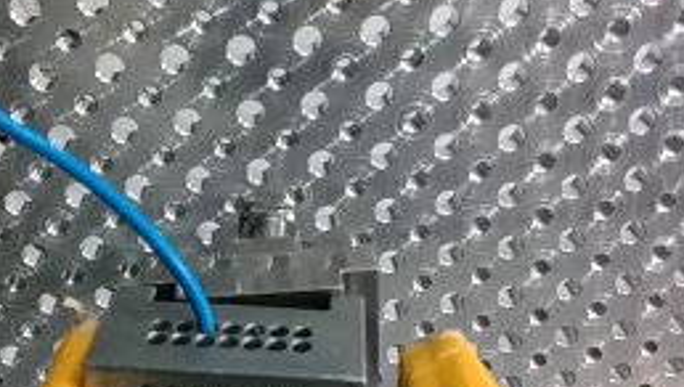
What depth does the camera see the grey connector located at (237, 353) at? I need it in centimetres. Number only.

11.8

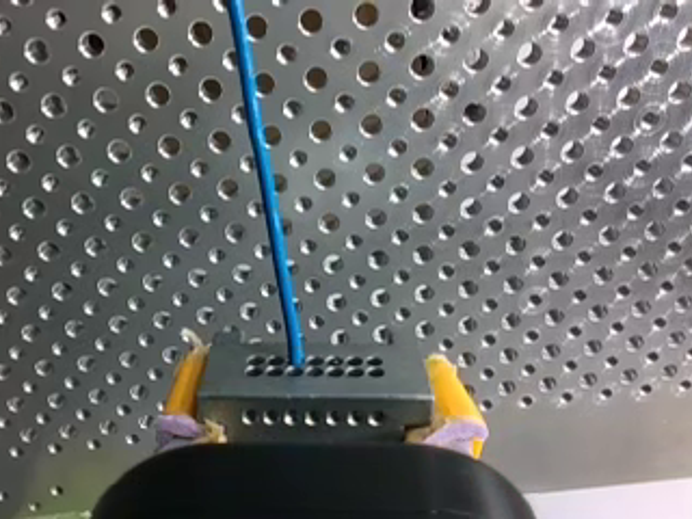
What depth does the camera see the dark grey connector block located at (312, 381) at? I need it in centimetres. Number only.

11.3

